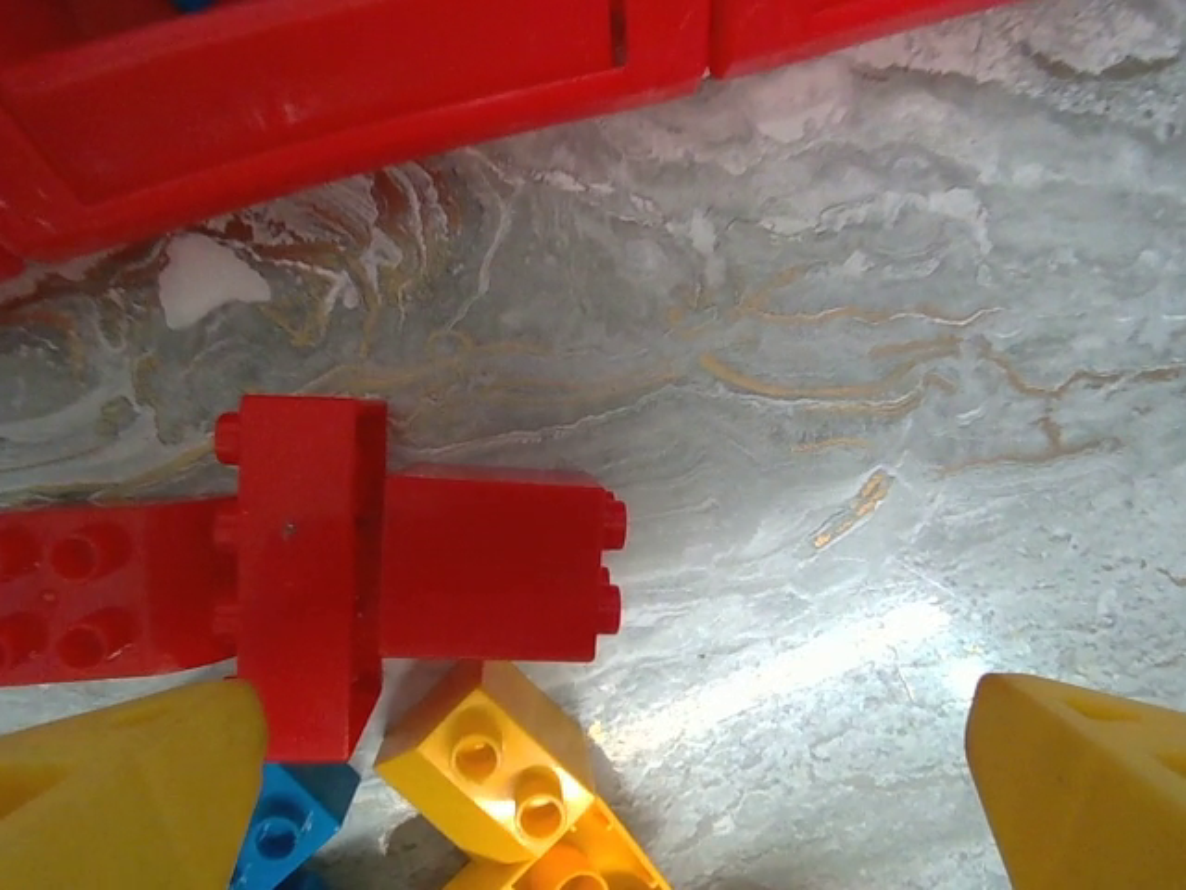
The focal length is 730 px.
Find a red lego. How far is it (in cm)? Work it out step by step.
Location: (113, 592)
Edge pixels: (110, 506), (120, 675)
Size in pixels = √((120 - 110)² + (675 - 506)²) = 169 px
True size ≈ 3.1 cm
Distance = focal length × true size / size in pixels = 730 × 3.1 / 169 = 13.4 cm
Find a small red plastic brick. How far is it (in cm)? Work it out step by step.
Location: (492, 555)
Edge pixels: (384, 559), (606, 569)
Size in pixels = √((606 - 384)² + (569 - 559)²) = 222 px
True size ≈ 3.9 cm
Distance = focal length × true size / size in pixels = 730 × 3.9 / 222 = 12.8 cm
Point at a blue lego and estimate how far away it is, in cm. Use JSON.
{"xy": [302, 805], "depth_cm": 13.7}
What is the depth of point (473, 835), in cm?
14.0
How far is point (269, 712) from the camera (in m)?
0.125
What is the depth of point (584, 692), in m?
0.162
